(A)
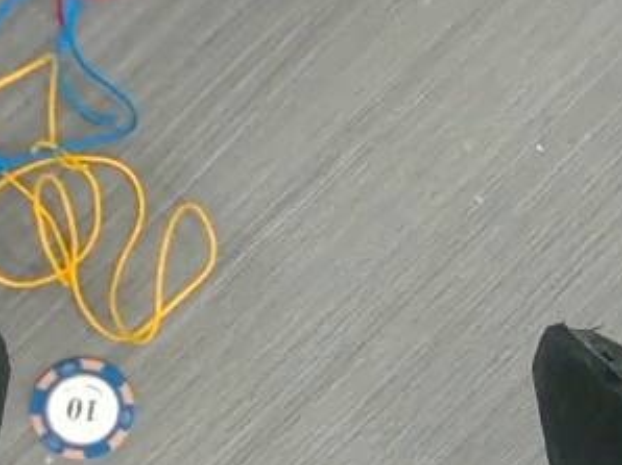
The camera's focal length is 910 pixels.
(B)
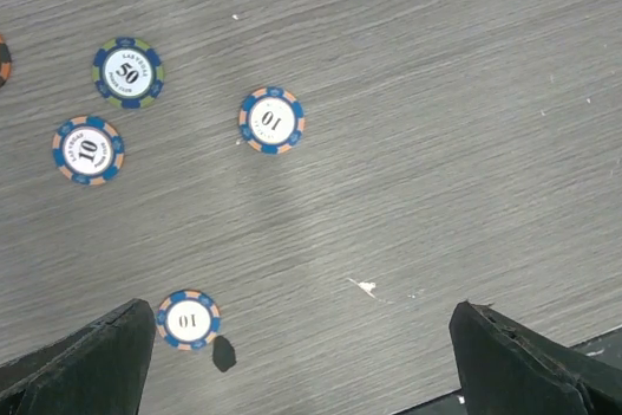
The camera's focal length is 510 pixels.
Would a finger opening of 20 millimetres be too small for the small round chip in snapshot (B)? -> Yes
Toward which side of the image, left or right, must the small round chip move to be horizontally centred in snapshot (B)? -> right
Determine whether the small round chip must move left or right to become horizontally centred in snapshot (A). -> right
